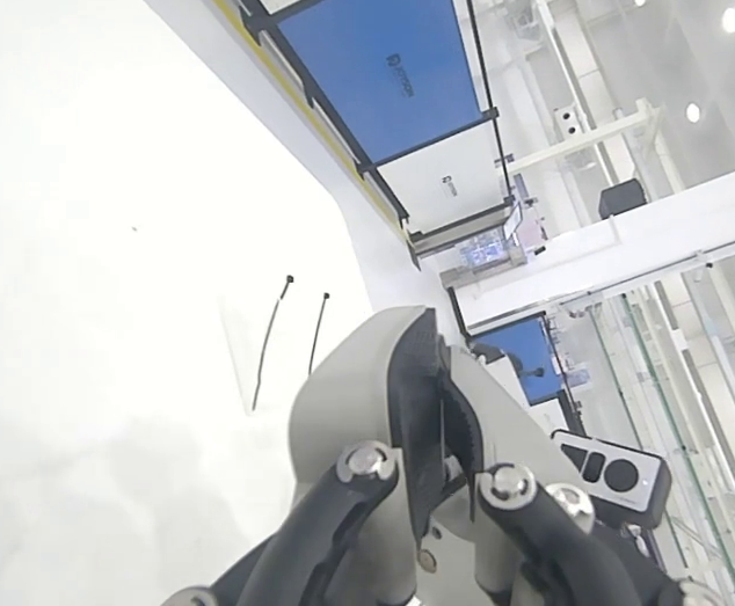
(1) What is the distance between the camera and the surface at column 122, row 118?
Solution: 0.35 m
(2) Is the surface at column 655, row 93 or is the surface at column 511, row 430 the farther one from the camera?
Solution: The surface at column 655, row 93
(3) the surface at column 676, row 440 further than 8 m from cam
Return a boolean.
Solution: False
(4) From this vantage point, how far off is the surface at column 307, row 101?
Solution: 2.83 m
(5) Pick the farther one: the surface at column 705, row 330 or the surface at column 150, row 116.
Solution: The surface at column 705, row 330
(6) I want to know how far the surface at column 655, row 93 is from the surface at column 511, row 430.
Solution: 5.34 m
